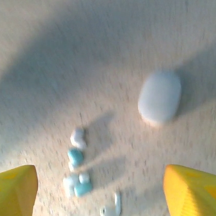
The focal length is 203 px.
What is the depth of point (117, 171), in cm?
23.1
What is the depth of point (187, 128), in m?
0.21
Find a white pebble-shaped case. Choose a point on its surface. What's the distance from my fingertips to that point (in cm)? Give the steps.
Where the fingertips would meet: at (100, 175), depth ≈ 9.3 cm
White pebble-shaped case: at (159, 97), depth ≈ 21.0 cm
Forward = object depth − fingertip depth = 21.0 − 9.3 = 11.7 cm
Right of the fingertips ≈ 6.3 cm
Down from the fingertips ≈ -3.8 cm
Total distance = √(forward² + right² + down²) = √(11.7² + 6.3² + (-3.8)²) = 13.8 cm
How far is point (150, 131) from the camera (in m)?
0.23
